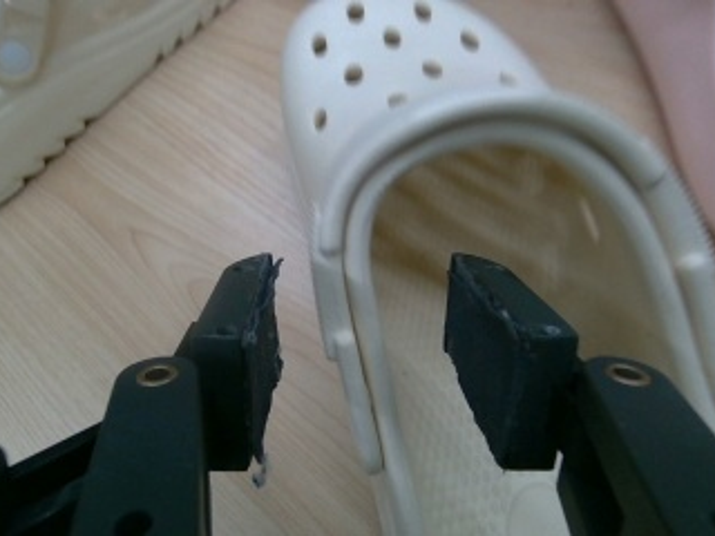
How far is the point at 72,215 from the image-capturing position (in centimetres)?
24.4

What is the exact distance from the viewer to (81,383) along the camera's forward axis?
0.667 feet

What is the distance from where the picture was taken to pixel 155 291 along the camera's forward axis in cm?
21.7

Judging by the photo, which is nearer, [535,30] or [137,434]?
[137,434]

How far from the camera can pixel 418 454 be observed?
0.567 ft

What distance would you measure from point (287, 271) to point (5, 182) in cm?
16.8

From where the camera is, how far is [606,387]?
0.066 m

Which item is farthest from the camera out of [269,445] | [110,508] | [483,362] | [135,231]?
[135,231]

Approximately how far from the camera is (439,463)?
0.561 feet

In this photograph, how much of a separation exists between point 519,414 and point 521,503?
0.360ft

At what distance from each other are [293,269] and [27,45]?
16.9 centimetres

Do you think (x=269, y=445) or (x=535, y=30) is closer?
(x=269, y=445)

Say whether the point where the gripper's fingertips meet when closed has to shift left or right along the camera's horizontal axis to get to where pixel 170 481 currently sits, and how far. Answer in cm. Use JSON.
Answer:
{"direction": "left", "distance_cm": 2.1}

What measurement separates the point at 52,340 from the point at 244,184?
115 mm

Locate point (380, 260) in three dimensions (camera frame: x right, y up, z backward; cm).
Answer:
(0.9, 0.3, -20.6)

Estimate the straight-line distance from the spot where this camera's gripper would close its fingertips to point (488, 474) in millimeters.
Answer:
94

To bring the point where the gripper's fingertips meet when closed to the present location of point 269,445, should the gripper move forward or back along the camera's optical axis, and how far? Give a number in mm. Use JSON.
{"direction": "forward", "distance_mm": 69}

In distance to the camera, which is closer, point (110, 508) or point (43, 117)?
point (110, 508)

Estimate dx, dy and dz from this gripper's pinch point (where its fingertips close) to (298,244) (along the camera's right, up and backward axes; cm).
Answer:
(-2.7, 1.7, -10.3)

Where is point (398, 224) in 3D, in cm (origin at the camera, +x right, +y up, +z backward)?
(1.7, 1.8, -20.3)

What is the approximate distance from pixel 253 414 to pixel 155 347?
0.149 m

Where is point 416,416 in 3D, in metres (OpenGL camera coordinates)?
(0.021, -0.054, -0.178)

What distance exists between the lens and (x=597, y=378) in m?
0.068

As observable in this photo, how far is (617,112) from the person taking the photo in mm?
219

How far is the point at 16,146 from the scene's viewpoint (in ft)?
0.790

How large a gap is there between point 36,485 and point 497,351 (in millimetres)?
67

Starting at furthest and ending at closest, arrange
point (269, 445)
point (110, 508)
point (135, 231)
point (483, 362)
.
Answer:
point (135, 231)
point (269, 445)
point (483, 362)
point (110, 508)
